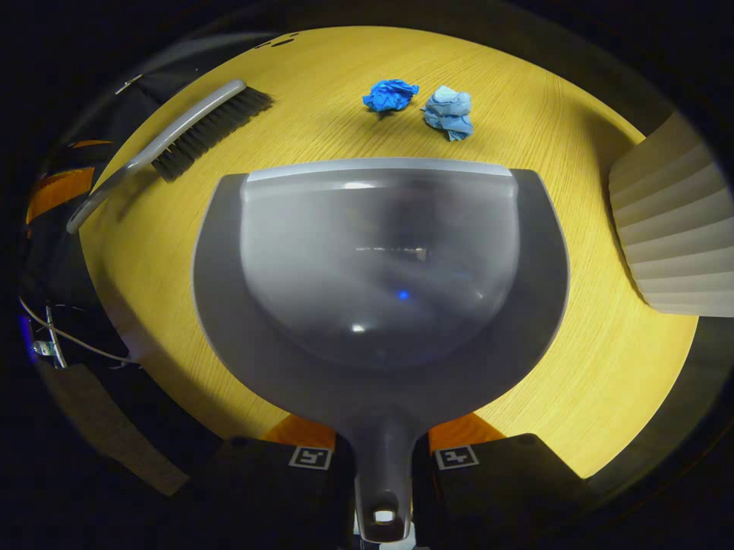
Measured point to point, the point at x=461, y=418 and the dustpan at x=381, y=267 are 3.7 inches apart.
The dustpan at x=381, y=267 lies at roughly 5.1 inches from the camera.
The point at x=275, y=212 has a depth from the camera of 5.2 inches.
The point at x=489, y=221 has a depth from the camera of 4.9 inches.
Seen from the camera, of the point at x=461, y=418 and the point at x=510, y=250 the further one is the point at x=510, y=250.
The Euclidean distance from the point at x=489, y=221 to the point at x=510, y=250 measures 0.9 inches.
